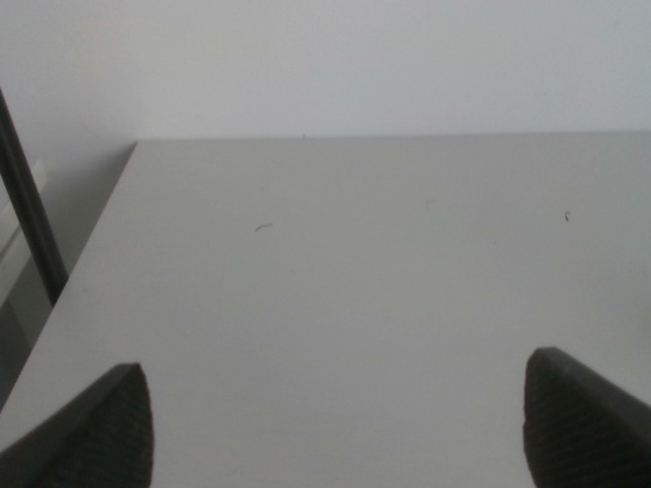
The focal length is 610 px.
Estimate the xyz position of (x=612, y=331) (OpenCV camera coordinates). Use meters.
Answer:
(0.193, 0.059, 0.416)

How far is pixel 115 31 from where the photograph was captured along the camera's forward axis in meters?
0.584

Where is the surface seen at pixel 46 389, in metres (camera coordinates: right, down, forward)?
(-0.175, 0.092, 0.387)

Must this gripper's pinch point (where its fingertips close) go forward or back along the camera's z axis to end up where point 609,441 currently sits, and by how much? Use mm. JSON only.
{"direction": "back", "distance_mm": 30}

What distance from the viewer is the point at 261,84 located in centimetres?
61.3

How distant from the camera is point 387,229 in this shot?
1.692 feet

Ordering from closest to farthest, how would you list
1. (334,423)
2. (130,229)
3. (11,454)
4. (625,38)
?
(11,454) → (334,423) → (130,229) → (625,38)

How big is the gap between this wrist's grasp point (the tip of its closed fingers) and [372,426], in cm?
25.2

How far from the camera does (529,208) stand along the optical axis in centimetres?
53.6

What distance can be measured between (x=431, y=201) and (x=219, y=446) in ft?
0.968

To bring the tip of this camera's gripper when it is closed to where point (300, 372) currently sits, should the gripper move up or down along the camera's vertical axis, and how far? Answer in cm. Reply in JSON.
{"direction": "down", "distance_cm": 5.1}

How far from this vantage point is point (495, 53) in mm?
589

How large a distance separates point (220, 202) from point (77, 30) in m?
0.217

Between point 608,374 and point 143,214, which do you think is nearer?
point 608,374

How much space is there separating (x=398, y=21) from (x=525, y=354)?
1.093 feet

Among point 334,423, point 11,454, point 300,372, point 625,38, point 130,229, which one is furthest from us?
point 625,38

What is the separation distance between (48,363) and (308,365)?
0.171 meters

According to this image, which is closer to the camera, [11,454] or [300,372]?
[11,454]

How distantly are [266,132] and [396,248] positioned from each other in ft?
0.744

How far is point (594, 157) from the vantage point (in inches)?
23.75

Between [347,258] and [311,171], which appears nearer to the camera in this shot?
[347,258]

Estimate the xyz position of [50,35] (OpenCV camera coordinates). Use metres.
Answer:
(-0.262, -0.199, 0.587)

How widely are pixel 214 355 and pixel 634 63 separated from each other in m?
0.479

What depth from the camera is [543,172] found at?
0.584 m

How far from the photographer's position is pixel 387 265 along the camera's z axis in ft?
1.569

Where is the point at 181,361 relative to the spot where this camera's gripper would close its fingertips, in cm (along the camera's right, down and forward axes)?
(-9.8, 4.6, 28.4)

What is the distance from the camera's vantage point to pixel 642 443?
0.269ft
